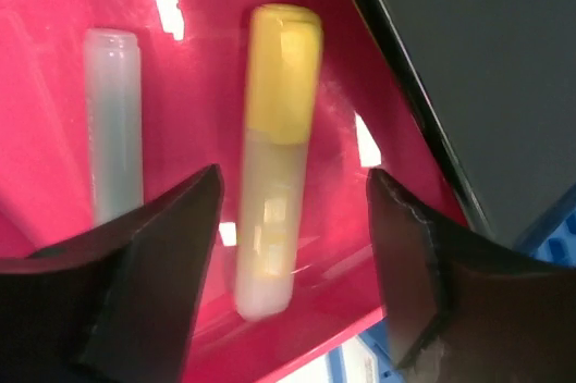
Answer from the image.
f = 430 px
[request] If I wanted my jaws lined up with the yellow-capped highlighter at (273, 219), how far would I slide sideways?
[reply] left by 0.7 centimeters
[request] Tell me how far the end effector's fingertips are from the drawer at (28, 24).
(a) 9.6 centimeters
(b) 4.5 centimeters
(c) 20.4 centimeters
[reply] a
[request] What is the Euclidean distance from the gripper fingertips to the grey marker?
(a) 6.0 centimeters
(b) 22.8 centimeters
(c) 11.7 centimeters
[reply] a
